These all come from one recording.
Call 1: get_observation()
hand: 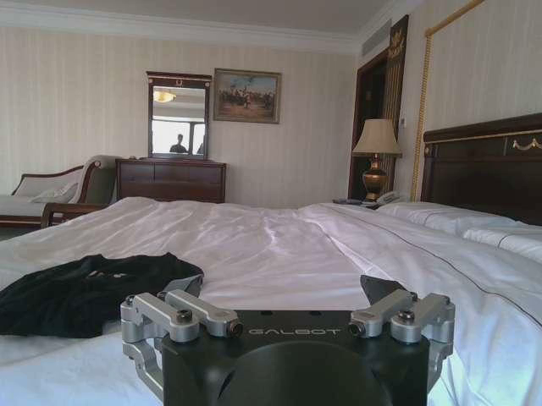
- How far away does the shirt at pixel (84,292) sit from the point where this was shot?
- 0.56 m.
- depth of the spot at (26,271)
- 0.75 m.
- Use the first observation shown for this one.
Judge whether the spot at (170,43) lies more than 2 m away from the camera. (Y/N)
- Y.
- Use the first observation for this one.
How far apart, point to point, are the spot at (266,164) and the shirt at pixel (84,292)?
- 3.48 m.
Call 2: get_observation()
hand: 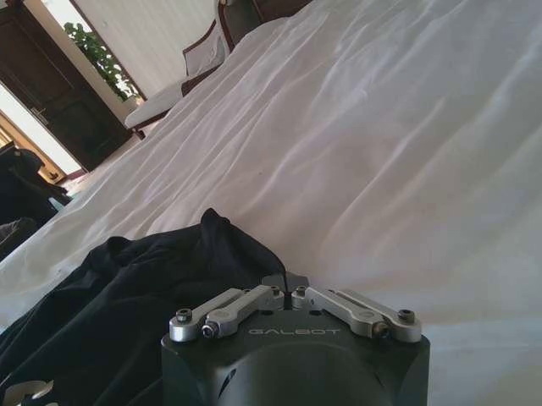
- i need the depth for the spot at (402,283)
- 0.19 m.
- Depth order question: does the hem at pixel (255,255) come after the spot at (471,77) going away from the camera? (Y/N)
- N.
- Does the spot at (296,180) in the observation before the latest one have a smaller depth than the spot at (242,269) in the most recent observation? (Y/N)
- N.
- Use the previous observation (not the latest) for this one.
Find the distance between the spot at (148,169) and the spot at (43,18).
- 2.00 m.
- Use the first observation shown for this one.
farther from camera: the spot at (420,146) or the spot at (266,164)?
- The spot at (266,164).
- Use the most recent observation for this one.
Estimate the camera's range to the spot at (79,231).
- 0.54 m.
